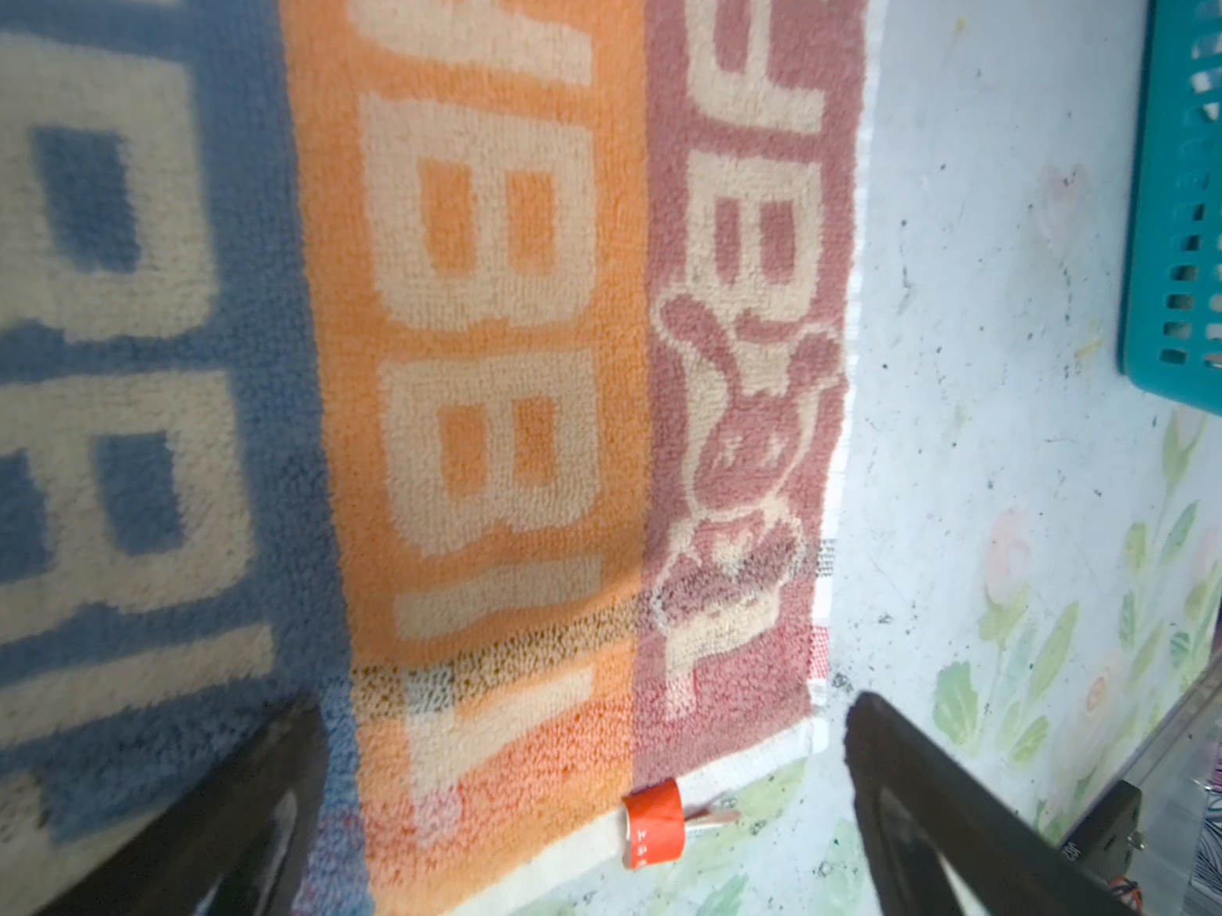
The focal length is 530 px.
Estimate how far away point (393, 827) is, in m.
0.106
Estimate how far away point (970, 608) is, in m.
0.215
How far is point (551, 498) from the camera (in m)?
0.109
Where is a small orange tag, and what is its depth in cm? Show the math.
Location: (658, 826)
Edge pixels: (654, 787), (655, 864)
Apparent size = √((655 - 654)² + (864 - 787)²) = 77 px
Physical size ≈ 2.1 cm
Distance from the camera = focal length × physical size / apparent size = 530 × 2.1 / 77 = 14.5 cm
